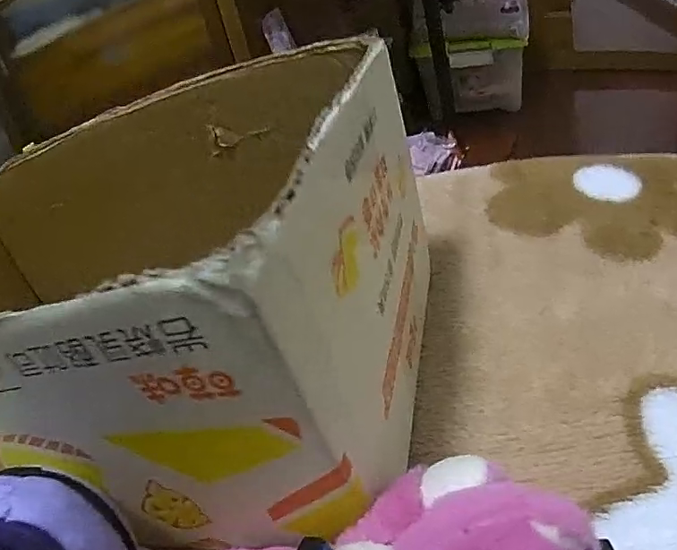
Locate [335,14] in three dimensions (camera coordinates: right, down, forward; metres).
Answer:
(-0.040, -0.687, 1.343)

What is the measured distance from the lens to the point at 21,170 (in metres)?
0.26

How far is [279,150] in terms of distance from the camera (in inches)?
9.17

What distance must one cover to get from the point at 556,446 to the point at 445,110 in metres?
1.19

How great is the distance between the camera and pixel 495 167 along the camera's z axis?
1.005 ft

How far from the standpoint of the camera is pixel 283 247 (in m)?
0.10

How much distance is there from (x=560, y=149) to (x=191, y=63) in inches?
36.31

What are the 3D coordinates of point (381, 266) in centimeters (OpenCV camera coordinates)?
(1.3, -0.2, 16.3)

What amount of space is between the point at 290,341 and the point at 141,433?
53 millimetres

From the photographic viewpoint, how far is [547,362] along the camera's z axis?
0.19 metres

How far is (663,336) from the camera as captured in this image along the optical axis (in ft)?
0.58

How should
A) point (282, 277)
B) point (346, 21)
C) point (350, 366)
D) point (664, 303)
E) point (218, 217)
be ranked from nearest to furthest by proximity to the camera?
point (282, 277) < point (350, 366) < point (664, 303) < point (218, 217) < point (346, 21)

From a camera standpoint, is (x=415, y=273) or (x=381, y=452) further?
(x=415, y=273)

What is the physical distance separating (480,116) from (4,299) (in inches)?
53.81

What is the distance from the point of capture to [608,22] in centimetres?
156.1

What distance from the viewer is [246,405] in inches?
4.52

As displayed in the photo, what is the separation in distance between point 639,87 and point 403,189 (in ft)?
5.63

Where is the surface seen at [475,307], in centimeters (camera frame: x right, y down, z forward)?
(5.6, 1.3, 22.0)

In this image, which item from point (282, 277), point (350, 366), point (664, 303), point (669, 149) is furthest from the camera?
point (669, 149)

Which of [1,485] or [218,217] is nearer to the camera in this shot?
[1,485]

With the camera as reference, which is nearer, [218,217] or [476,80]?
[218,217]

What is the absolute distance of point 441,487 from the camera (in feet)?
0.37

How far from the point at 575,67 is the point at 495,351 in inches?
70.18
